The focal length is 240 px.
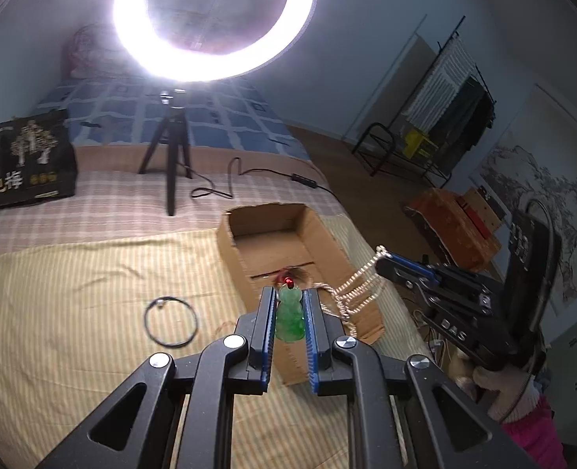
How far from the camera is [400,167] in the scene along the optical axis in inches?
97.36

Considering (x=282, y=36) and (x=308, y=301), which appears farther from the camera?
(x=282, y=36)

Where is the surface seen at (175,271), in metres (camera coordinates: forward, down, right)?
(0.310, 0.051, -0.158)

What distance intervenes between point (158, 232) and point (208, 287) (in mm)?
120

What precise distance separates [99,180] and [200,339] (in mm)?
340

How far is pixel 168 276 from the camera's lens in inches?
11.80

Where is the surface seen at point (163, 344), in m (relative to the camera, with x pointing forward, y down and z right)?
(0.239, 0.131, -0.148)

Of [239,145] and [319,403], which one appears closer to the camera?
[319,403]

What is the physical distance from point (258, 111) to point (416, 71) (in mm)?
1860

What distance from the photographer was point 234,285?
0.340m

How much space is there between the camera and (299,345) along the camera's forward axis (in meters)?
0.314

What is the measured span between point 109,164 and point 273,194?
36.3 cm

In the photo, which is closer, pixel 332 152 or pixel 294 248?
pixel 294 248

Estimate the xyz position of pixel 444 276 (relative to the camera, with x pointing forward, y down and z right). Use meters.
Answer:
(0.188, 0.039, 0.143)

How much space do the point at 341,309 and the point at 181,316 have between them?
244mm

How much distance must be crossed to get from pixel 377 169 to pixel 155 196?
1769 mm

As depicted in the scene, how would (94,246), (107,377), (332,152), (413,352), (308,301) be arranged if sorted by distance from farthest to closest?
(332,152)
(413,352)
(94,246)
(107,377)
(308,301)

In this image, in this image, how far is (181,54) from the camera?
230 mm

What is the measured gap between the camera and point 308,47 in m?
1.314

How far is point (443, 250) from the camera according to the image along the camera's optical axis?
4.765 ft

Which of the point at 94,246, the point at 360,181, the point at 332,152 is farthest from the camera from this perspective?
the point at 332,152

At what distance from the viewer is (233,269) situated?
325 mm

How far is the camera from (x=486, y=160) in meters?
2.270
